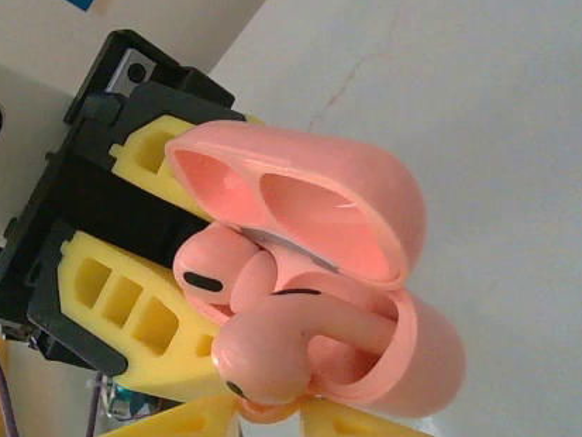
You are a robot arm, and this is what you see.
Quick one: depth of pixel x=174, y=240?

The depth is 173mm.

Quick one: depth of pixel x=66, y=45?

The depth is 604mm.

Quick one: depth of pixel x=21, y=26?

The depth is 574mm.

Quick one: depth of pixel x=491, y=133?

The depth is 333mm.

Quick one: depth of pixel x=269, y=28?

The depth is 554mm.

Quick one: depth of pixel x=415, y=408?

The depth is 92mm.

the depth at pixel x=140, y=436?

Somewhere near 73mm.

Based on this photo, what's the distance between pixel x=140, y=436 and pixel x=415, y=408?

Estimated: 45mm.

